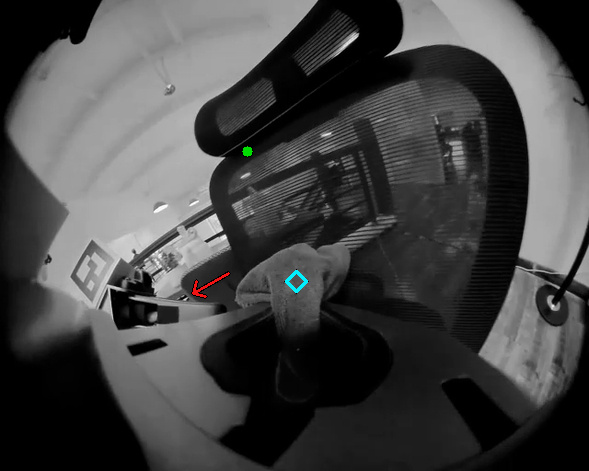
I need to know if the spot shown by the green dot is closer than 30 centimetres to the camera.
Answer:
Yes.
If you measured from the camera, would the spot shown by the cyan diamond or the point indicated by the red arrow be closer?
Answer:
The spot shown by the cyan diamond.
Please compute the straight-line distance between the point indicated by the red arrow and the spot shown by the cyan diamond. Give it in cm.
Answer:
50.3 centimetres.
